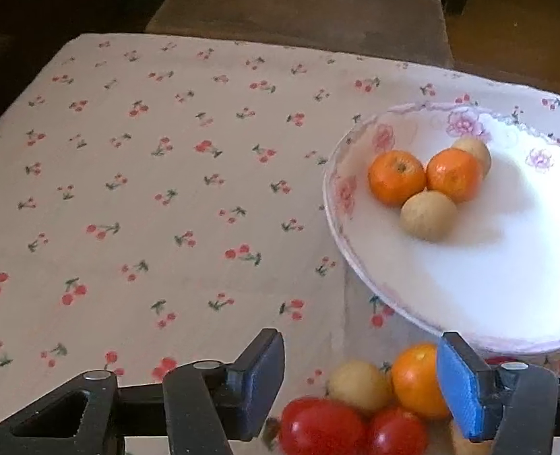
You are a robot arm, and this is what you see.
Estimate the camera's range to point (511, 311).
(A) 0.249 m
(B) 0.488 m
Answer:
(A) 0.249 m
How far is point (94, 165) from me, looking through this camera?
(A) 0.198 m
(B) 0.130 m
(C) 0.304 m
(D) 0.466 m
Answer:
(C) 0.304 m
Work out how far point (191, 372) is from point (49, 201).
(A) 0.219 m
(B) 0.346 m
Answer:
(A) 0.219 m
